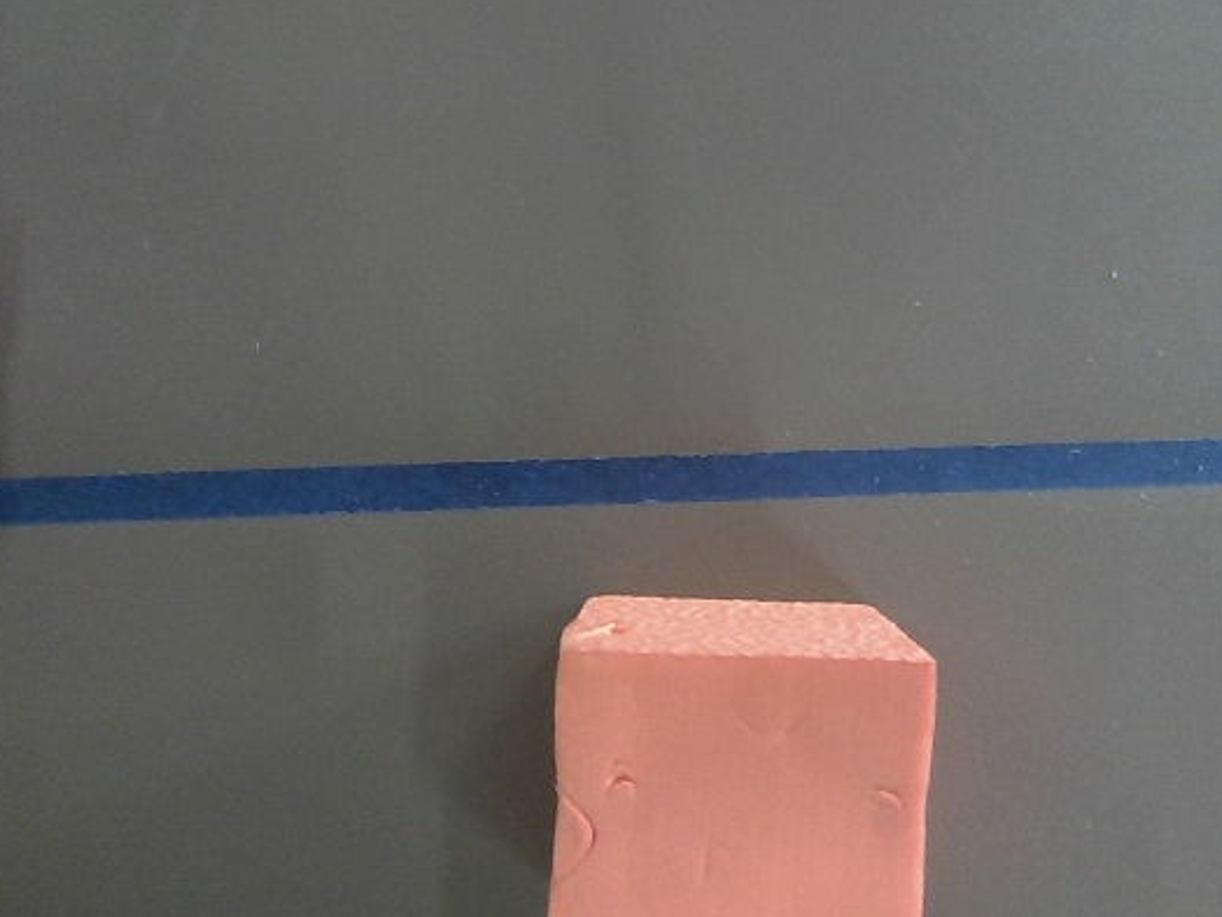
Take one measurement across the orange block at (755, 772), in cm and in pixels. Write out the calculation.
Real size ≈ 5.7 cm
Opposite edges: (558, 767), (926, 778)
Size in pixels = √((926 - 558)² + (778 - 767)²) = 368 px
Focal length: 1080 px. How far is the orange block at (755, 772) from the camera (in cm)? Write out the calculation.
Distance from the camera = focal length × real size / size in pixels = 1080 × 5.7 / 368 = 16.7 cm
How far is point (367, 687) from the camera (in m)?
0.221
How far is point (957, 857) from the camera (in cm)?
22.3
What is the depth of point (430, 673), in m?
0.221
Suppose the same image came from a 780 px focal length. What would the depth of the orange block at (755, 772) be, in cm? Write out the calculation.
Distance from the camera = focal length × real size / size in pixels = 780 × 5.7 / 368 = 12.1 cm
